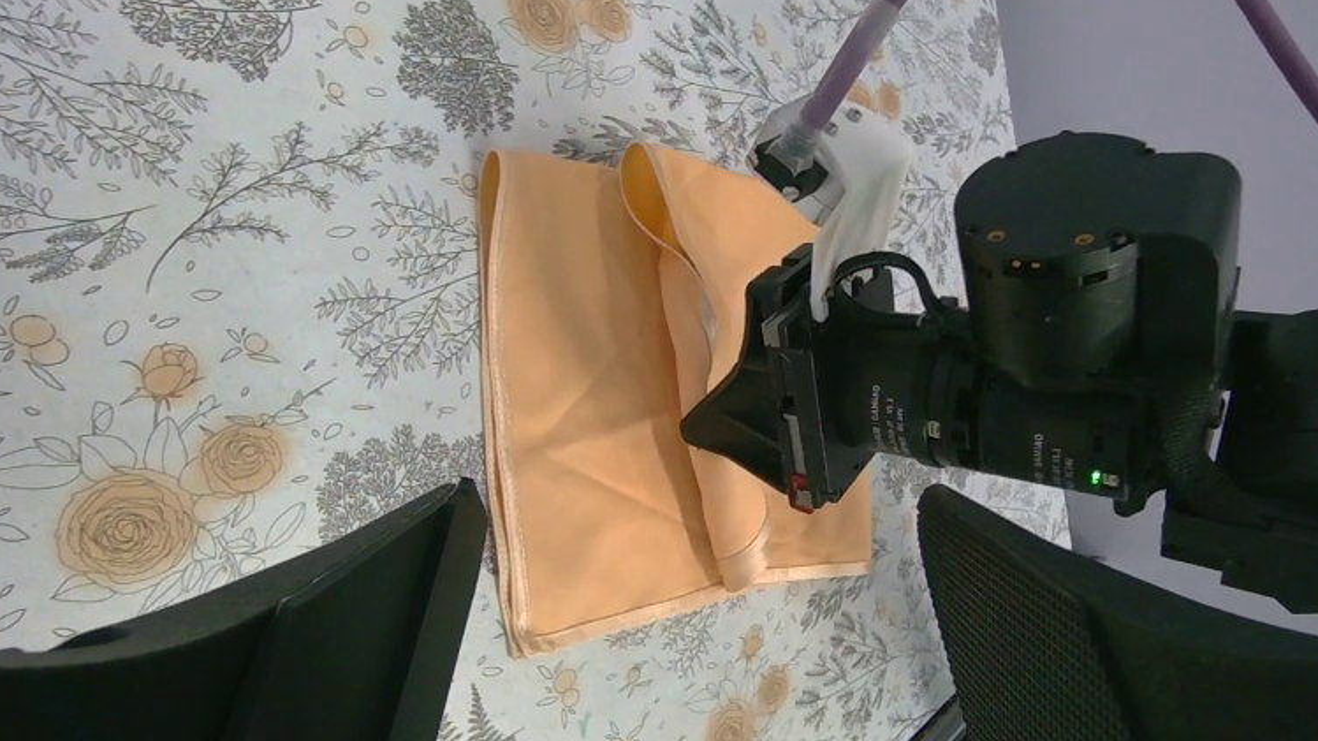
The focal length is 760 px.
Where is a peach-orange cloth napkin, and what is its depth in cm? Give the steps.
Pixel: (643, 528)
Edge pixels: (639, 146), (692, 609)
Size in the image = sqrt((692 - 639)^2 + (609 - 146)^2) = 466 px
Physical size ≈ 25.5 cm
Distance = focal length * physical size / size in the image = 760 * 25.5 / 466 = 41.6 cm
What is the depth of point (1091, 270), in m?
0.19
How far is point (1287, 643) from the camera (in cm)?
6.8
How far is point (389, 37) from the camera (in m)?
0.33
